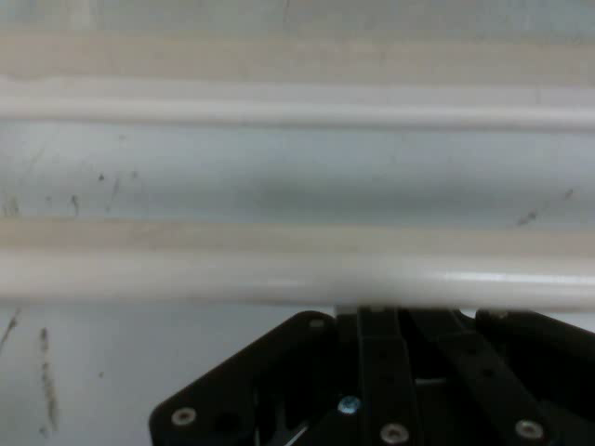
Locate a pale handle bar with one point. Not visible? Then just say "skip". Answer: x=297, y=280
Measure the point at x=327, y=169 to the point at x=51, y=207, straight line. Answer: approximately 5.2 inches
Where in the image can you see a black linkage? Not visible? Then just say "skip". Answer: x=390, y=391
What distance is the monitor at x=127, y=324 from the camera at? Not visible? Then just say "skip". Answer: skip
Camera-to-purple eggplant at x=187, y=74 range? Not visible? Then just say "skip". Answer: skip
